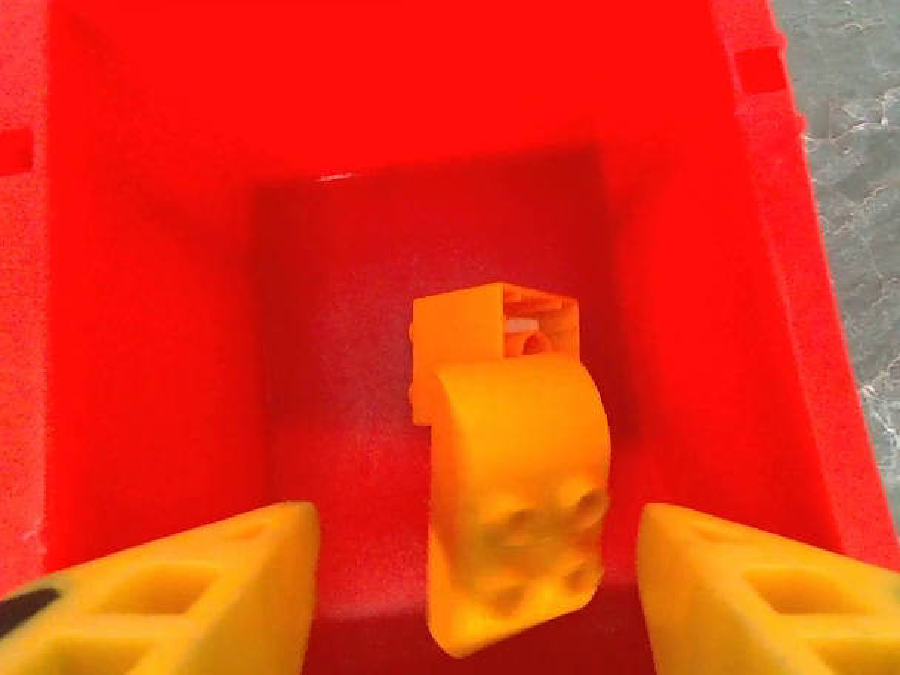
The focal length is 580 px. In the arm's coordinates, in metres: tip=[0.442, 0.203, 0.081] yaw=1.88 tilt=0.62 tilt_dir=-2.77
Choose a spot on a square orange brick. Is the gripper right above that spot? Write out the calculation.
Square orange brick: pixel (496, 327)
Spot straight below the gripper: (483, 523)
Error right in the image ≈ 0.002 m
Error up in the image ≈ 0.036 m
Image right, in the arm's axes = (cos(yaw), sin(yaw)) = (cos(1.88), sin(1.88)) = (-0.304, 0.953)
Image up, in the arm's axes = (-sin(yaw), cos(yaw)) = (-0.953, -0.304)
Move = error right × image right + error up × image up = 0.002 × (-0.304, 0.953) + 0.036 × (-0.953, -0.304) = (-0.035, -0.009) m
Target = tip + move = (0.442, 0.203) + (-0.035, -0.009) = (0.407, 0.194) m
Distance to move = √((-0.035)² + (-0.009)²) = 0.036 m
Lined up (within 0.02 m)? 0.036 ≥ 0.02, so no
